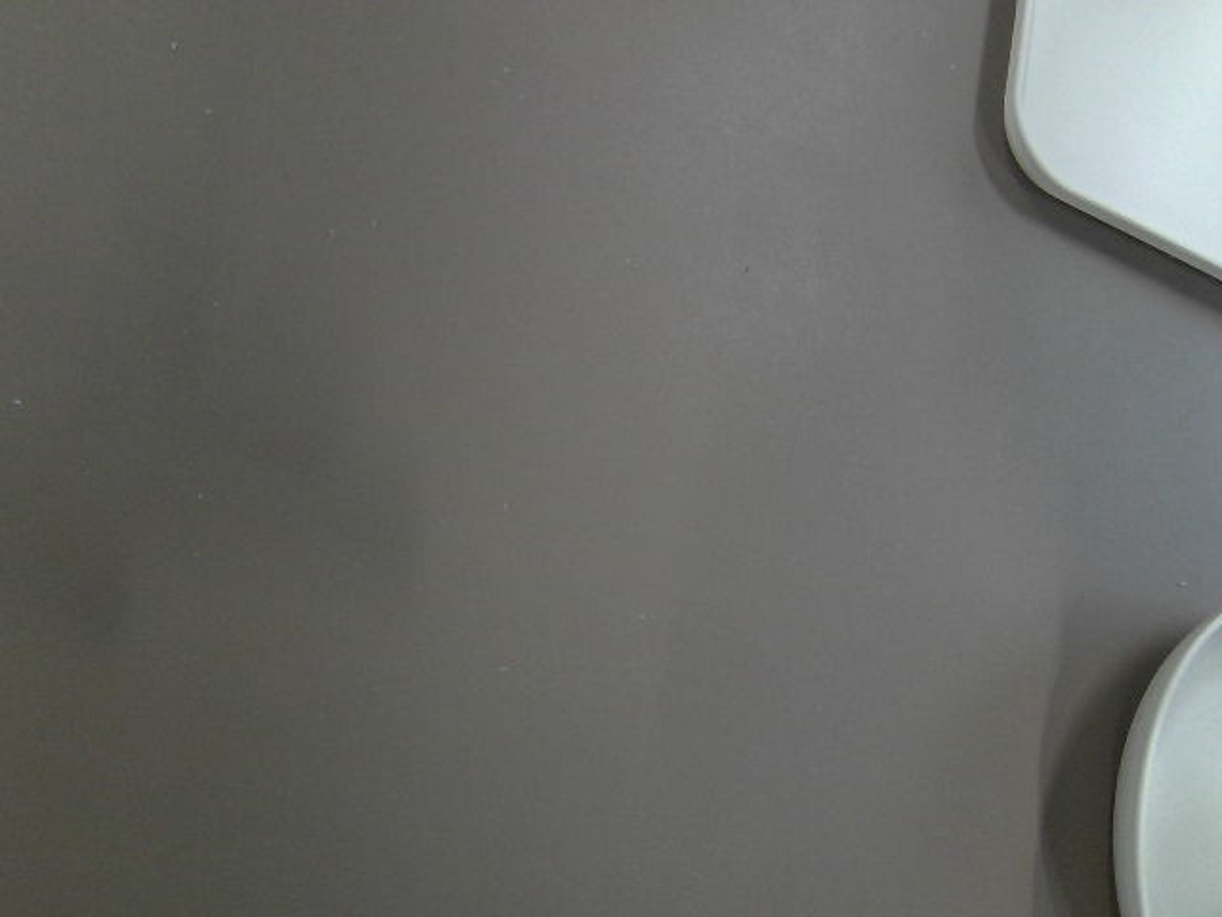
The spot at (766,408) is 0.0 cm above the work surface.
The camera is 25.7 cm above the work surface.
